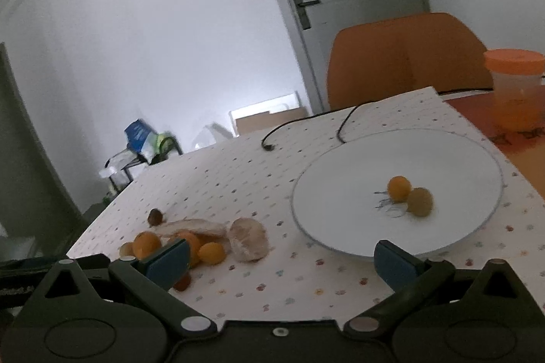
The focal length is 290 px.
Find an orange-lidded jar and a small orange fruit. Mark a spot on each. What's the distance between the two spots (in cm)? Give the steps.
Orange-lidded jar: pixel (515, 88), depth ≈ 27.2 cm
Small orange fruit: pixel (399, 188), depth ≈ 26.0 cm
Difference in the image plane ≈ 23.4 cm
Depth difference = 27.2 - 26.0 = 1.2 cm
Total distance = √(difference in the image plane² + depth difference²) = √(23.4² + 1.2²) = 23.4 cm
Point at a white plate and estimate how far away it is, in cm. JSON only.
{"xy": [330, 188], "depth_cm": 30.1}
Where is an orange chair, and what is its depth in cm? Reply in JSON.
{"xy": [406, 57], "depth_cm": 66.8}
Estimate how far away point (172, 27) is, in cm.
159.0
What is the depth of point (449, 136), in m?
0.280
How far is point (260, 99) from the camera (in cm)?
175.8
